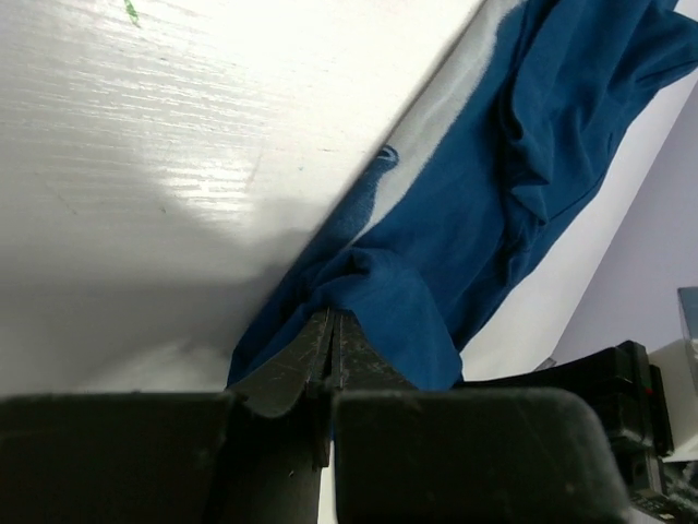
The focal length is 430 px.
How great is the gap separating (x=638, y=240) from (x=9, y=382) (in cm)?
77.8

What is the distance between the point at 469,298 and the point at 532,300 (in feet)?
0.740

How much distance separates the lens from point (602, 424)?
0.209 metres

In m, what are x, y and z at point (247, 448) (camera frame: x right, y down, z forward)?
(-0.010, 0.017, 0.040)

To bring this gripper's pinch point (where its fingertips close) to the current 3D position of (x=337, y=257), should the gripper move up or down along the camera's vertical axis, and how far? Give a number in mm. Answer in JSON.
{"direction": "up", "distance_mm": 20}

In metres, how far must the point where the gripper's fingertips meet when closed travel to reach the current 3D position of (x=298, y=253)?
0.025

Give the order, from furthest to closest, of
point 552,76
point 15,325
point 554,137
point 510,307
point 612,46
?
point 510,307 > point 554,137 > point 612,46 > point 552,76 > point 15,325

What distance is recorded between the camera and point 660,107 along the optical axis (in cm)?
46.9

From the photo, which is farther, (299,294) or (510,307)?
(510,307)

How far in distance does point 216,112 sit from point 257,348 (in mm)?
78

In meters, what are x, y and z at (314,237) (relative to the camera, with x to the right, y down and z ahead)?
(-0.013, -0.011, 0.153)

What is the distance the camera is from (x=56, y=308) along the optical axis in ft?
0.328

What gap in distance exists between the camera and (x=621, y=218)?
616 millimetres

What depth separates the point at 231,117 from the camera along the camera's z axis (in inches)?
4.29

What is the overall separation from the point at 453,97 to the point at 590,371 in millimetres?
168

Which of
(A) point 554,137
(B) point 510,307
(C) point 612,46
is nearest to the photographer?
(C) point 612,46

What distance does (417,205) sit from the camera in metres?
0.174

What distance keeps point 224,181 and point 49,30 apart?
0.049 metres

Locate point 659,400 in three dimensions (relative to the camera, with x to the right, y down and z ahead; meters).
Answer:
(0.156, 0.067, 0.214)

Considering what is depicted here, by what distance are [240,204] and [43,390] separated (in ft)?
0.229

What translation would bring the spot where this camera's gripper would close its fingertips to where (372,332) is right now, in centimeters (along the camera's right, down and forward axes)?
(1.3, 0.7, 0.5)

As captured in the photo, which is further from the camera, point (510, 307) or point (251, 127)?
point (510, 307)

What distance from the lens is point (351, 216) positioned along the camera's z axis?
0.151m

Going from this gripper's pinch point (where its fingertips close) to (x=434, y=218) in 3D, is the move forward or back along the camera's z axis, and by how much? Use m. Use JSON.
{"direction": "forward", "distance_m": 0.042}

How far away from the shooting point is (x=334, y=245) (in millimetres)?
153

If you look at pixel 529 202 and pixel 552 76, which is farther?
pixel 529 202

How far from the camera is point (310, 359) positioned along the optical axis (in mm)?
95
